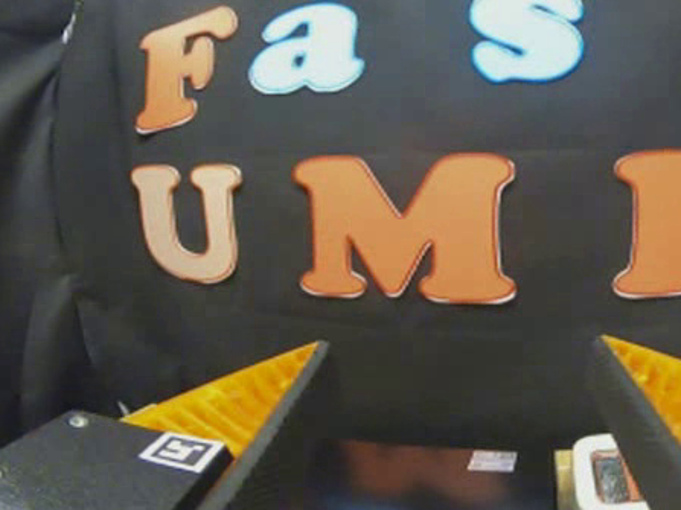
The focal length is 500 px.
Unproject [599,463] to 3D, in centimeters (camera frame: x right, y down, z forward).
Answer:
(35.3, 37.8, 61.5)

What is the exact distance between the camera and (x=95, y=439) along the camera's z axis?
89mm

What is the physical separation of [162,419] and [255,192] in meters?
0.762

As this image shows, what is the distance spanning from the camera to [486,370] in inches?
28.90

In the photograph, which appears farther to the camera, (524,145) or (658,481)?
(524,145)

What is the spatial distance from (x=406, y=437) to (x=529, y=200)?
494 millimetres

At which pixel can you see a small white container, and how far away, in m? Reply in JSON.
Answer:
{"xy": [605, 495], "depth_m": 0.545}

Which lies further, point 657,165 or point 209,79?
point 209,79

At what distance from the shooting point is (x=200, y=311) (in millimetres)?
945

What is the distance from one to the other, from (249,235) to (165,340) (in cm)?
35.5

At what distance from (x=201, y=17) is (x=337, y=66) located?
342mm

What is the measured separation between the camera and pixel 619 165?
0.637 m

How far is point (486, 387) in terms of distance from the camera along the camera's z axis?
737 mm

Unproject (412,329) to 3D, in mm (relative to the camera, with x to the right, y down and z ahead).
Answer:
(107, 135, 770)

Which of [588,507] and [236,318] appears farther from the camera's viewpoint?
[236,318]

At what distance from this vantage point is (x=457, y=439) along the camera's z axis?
2.501 feet

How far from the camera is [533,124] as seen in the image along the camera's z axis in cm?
67.2

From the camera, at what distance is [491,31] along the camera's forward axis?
0.674 m
